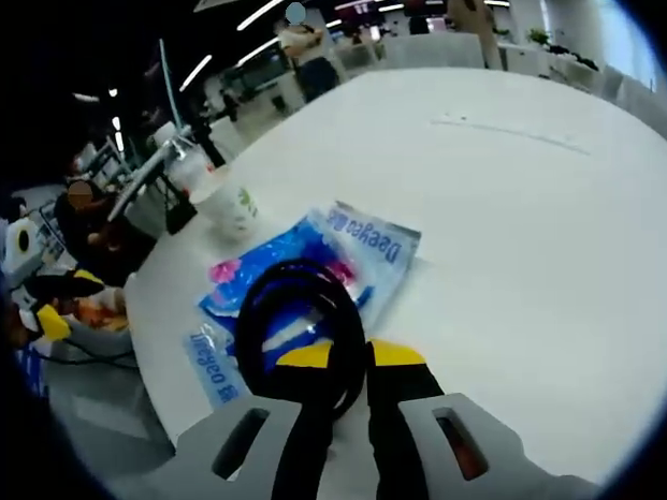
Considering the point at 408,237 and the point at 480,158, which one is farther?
the point at 480,158

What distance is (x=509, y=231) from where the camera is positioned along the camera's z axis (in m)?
0.152

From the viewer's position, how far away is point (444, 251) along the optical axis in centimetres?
16.7

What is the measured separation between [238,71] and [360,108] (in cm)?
453.6

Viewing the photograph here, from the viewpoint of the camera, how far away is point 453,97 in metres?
0.357

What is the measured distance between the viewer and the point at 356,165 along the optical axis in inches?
11.35

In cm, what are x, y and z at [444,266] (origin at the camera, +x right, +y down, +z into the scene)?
(8.4, 1.3, 16.0)

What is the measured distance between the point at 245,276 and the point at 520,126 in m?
0.437

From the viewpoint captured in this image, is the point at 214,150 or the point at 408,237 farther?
the point at 214,150

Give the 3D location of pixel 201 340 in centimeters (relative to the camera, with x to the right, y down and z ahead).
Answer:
(-12.2, 8.4, 17.2)

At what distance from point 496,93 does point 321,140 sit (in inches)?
16.87

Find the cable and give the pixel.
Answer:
[294,310]

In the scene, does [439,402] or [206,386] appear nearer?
[439,402]

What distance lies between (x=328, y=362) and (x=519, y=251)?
165mm

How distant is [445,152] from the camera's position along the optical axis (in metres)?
0.244

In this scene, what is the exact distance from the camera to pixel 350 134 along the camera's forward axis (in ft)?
1.184

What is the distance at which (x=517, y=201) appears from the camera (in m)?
0.164

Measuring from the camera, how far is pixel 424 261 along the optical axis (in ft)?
0.555
